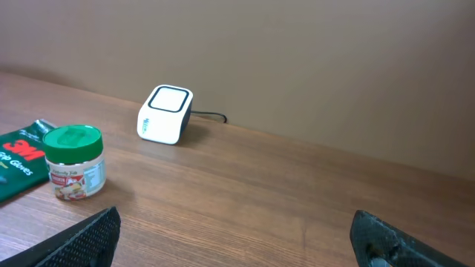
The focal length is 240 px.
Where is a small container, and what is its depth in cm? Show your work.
Location: (73, 147)
Endpoints: (70, 125), (80, 198)
Size in the image = √((80 − 70)² + (198 − 125)²) = 74 px
Real size ≈ 9.9 cm
Distance = focal length × real size / size in the image = 240 × 9.9 / 74 = 32.1 cm
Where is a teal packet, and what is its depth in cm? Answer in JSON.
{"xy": [24, 170], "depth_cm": 33.4}
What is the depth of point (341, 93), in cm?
56.1
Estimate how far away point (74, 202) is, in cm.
31.9
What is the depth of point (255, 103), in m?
0.612
